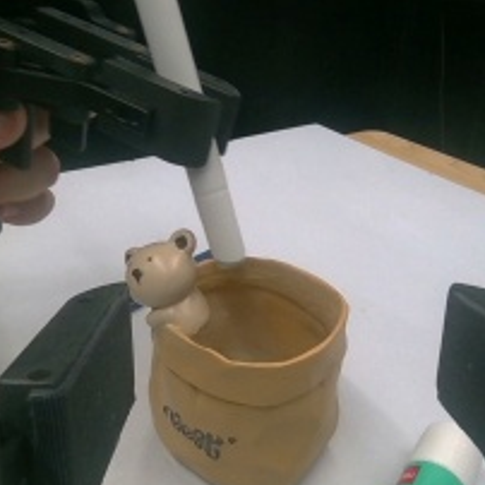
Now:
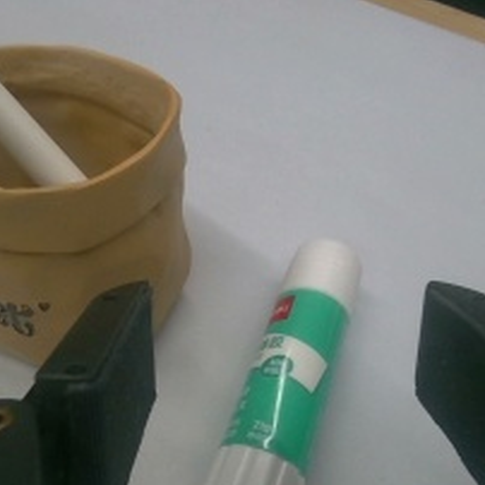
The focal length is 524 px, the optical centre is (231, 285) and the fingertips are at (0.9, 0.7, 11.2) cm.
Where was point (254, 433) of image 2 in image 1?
out of view
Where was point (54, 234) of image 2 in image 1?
[253, 393]
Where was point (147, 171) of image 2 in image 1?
[320, 358]
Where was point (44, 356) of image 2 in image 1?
[220, 479]
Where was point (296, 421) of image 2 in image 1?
out of view
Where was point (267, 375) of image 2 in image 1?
out of view
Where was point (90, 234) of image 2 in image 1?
[275, 396]
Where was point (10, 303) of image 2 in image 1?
[209, 433]
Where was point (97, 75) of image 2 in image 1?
[291, 281]
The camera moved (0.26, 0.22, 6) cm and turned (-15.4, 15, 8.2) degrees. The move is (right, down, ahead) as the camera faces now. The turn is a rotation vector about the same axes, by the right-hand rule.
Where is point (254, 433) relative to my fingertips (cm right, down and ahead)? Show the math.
In image 1: out of view, so can't triangulate
Depth: about 13.4 cm
Right of the camera = (x - centre x) * depth / focal length = (254 - 231) * 13.4 / 524 = 0.6 cm
Down from the camera = (y - centre y) * depth / focal length = (433 - 285) * 13.4 / 524 = 3.8 cm
From the fingertips = (right, down, depth) - fingertips = (0.6, 3.8, 13.4) - (0.9, 0.7, 11.2) = (-0.3, 3.1, 2.2) cm
Is that point where the fingertips would close? no
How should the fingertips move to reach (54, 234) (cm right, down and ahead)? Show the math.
In image 1: (253, 393)
Lens distortion: small
With the camera's turn undone = (253, 393) rotated by (15.4, -15, -8.2) degrees = (120, 257)
Parallax in x = 120 - 54 = 66 px
Pixels from centre = 120 - 231 = -111 px
Depth = (focal length * move right - pixels from centre * move ahead) / parallax = (524 * 0.26 - (-111) * 6) / 66 = (136.24 - (-666)) / 66 = 802.24 / 66 = 12.2 cm
Right of the camera = (x - centre x) * depth / focal length = (54 - 231) * 12.2 / 524 = -4.1 cm
Down from the camera = (y - centre y) * depth / focal length = (234 - 285) * 12.2 / 524 = -1.2 cm
From the fingertips = (right, down, depth) - fingertips = (-4.1, -1.2, 12.2) - (0.9, 0.7, 11.2) = (-5.0, -1.9, 1.0) cm
Is that point where the fingertips would close? no
